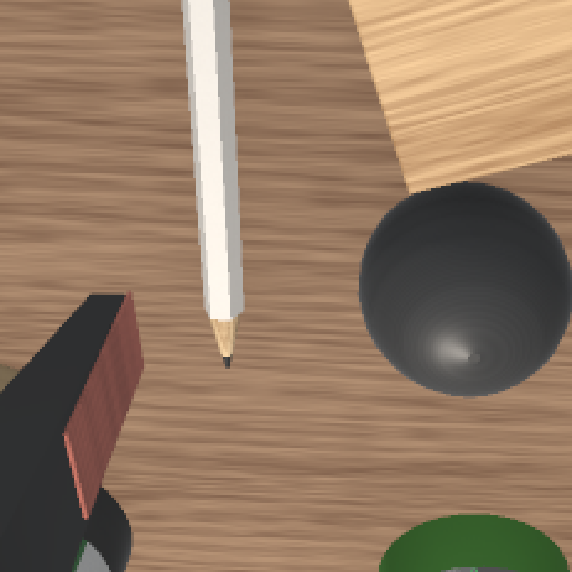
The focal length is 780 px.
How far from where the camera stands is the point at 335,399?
195 mm

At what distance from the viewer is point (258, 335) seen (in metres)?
0.19

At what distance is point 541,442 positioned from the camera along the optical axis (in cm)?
19.6

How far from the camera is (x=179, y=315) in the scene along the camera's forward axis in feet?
0.61

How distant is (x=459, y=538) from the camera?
0.683ft

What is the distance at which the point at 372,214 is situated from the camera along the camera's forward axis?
6.42 inches
